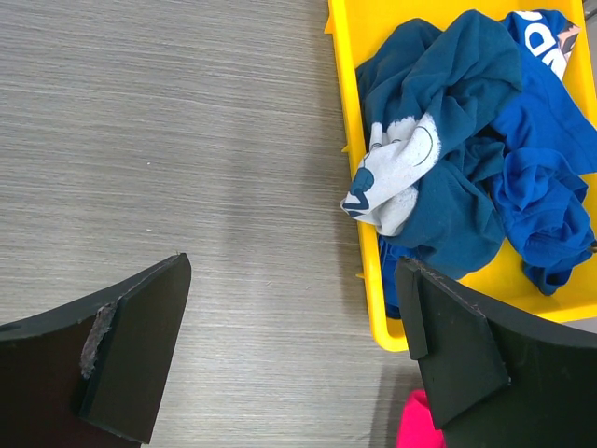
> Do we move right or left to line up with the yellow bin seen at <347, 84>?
Right.
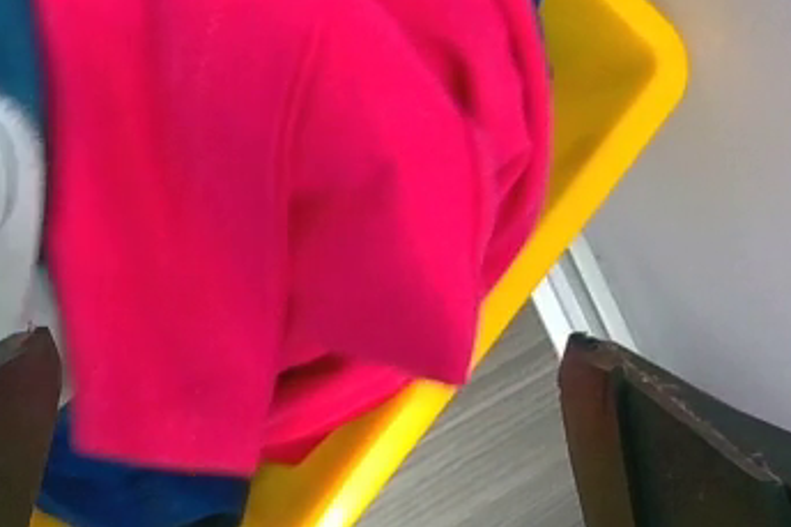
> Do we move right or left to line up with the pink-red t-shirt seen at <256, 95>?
Left.
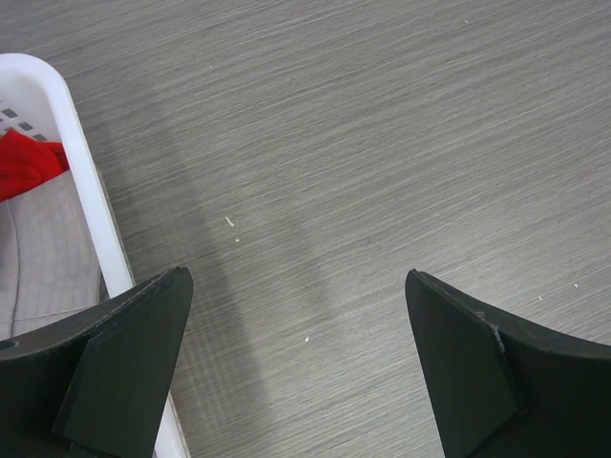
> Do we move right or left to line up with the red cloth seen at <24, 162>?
Left.
